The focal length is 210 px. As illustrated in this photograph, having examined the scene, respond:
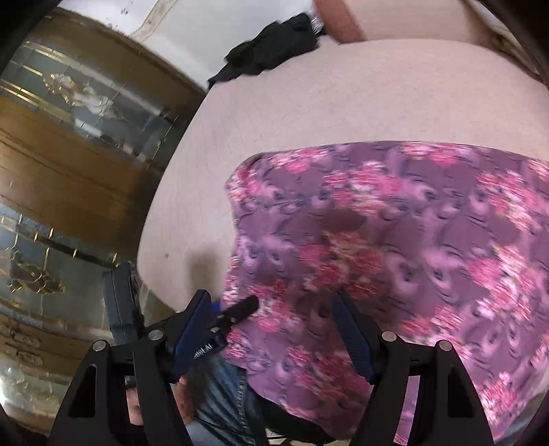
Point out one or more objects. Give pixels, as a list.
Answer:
- dark garment [271, 48]
- wooden glass-fronted cabinet [69, 154]

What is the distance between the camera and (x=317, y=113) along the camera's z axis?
13.11 inches

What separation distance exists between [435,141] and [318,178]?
16.4 cm

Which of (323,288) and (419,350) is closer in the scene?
(419,350)

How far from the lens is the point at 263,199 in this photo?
25.8 centimetres

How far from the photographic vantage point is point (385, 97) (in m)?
0.249

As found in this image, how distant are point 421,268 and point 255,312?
17.2cm

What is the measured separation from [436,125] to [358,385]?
0.991ft

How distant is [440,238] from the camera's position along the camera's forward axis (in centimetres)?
13.1

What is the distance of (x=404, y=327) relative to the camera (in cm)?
13.0

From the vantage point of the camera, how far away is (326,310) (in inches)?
6.94

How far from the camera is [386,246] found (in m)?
0.160

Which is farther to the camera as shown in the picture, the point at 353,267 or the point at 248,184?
the point at 248,184

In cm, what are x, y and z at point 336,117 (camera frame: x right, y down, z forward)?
(11.0, -20.0, 30.5)

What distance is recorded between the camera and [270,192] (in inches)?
9.93

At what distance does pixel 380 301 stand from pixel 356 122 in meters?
0.264

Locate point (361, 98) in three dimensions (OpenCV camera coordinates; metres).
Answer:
(0.154, -0.233, 0.281)

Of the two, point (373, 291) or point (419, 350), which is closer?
point (419, 350)
